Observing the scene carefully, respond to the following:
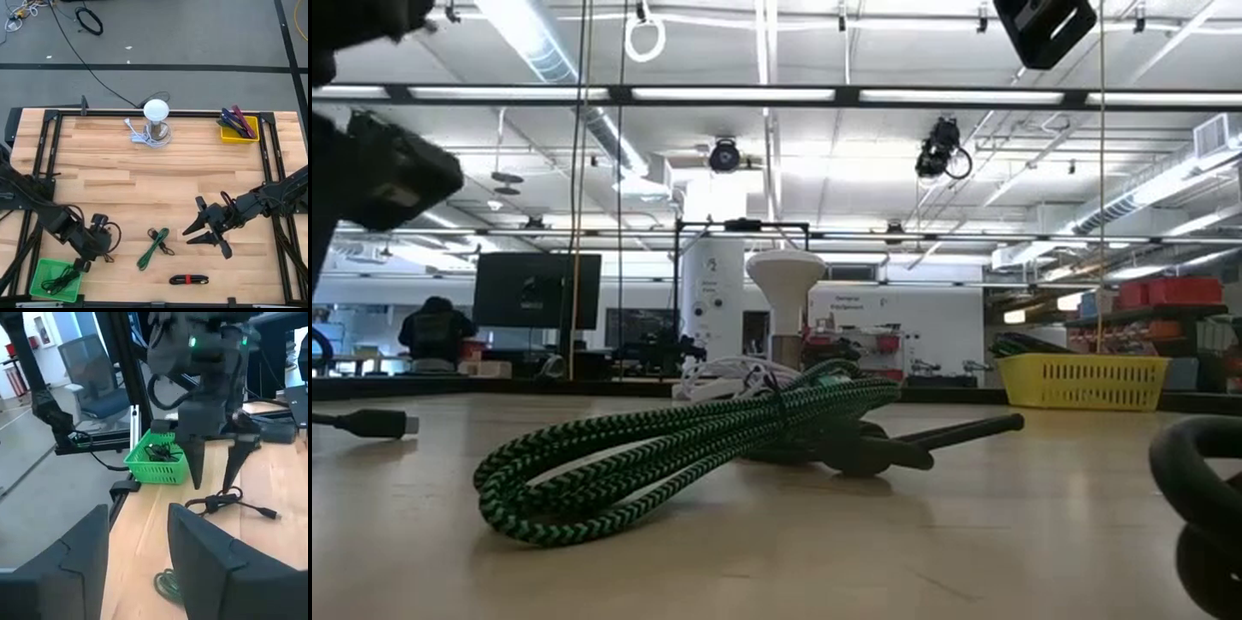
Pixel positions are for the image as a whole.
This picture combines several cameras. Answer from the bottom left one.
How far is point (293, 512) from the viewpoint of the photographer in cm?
41.2

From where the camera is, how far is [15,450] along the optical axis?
10.705ft

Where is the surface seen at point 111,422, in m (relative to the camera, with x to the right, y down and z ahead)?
(-0.417, -0.426, 2.663)

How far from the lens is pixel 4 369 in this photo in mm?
4359

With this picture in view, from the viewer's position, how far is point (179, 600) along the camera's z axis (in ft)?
1.056

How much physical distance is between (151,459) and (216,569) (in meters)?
0.505

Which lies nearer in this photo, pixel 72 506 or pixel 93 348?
pixel 72 506

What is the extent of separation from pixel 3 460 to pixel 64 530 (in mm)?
1858

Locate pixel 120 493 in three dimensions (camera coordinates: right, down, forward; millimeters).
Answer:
(-68, 54, 538)

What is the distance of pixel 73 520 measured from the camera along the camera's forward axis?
6.017 ft

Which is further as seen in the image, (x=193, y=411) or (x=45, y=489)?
(x=45, y=489)

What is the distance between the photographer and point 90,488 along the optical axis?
213.0cm

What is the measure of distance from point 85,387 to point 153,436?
2.323 meters

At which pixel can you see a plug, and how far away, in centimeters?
(269, 515), 40.8 centimeters

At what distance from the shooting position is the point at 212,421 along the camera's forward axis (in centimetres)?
32.0

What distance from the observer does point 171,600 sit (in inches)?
12.95

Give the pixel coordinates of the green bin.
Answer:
(158, 458)

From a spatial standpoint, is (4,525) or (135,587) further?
(4,525)

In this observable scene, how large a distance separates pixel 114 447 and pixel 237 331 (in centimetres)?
44.5
